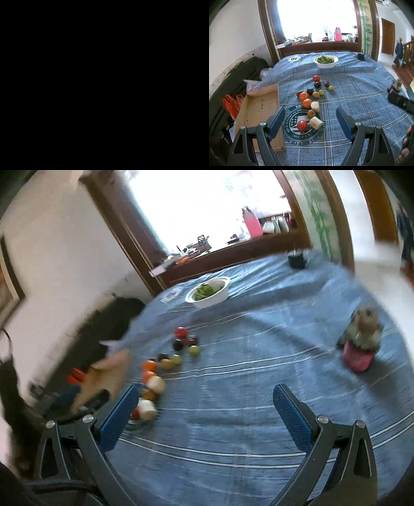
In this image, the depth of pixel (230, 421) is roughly 20.4 cm.
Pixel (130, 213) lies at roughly 100.2 cm from the camera.
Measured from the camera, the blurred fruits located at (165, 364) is 35.1 cm away.
